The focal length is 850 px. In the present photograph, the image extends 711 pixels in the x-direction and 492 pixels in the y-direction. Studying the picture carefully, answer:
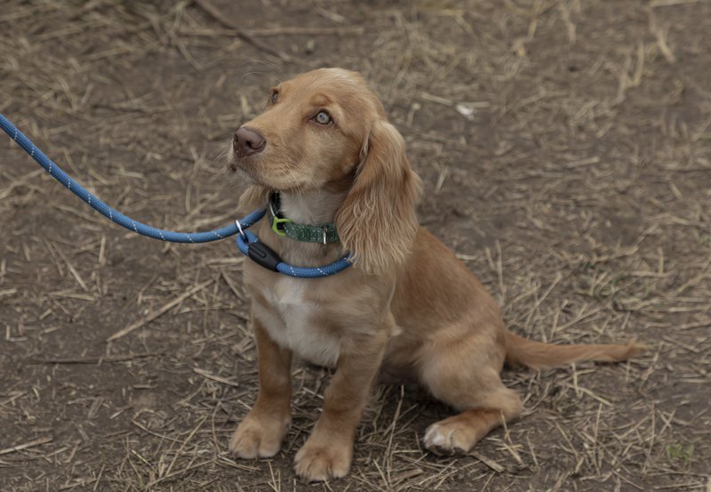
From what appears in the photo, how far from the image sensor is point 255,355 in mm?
4148

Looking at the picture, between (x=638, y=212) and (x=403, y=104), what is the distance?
1.78 metres

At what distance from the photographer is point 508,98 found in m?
6.08

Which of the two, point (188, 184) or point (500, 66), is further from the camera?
point (500, 66)

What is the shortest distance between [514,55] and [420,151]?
1518mm

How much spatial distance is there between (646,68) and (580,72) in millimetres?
492

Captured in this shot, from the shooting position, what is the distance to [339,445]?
11.6ft

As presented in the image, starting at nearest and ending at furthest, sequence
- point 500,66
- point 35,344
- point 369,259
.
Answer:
point 369,259 < point 35,344 < point 500,66

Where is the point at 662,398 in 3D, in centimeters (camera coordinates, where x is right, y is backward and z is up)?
(145, -400, -72)

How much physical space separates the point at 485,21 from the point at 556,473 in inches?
170

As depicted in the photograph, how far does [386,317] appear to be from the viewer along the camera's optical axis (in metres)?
3.40

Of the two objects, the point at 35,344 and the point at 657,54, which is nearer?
the point at 35,344

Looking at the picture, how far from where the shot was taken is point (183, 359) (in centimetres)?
408

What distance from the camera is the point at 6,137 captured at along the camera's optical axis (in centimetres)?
537

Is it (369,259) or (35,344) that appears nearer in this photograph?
(369,259)

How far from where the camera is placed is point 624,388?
13.3 feet

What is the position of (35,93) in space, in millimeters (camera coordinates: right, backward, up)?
(-2162, -5715, 1025)

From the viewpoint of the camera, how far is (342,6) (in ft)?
22.6

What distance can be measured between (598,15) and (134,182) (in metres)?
4.15

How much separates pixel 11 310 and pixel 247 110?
2.19 m

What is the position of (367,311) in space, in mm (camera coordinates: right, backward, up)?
(46, -3252, -253)

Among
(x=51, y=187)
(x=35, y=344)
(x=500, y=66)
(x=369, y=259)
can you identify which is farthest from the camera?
(x=500, y=66)

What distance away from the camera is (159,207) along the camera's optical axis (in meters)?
5.00
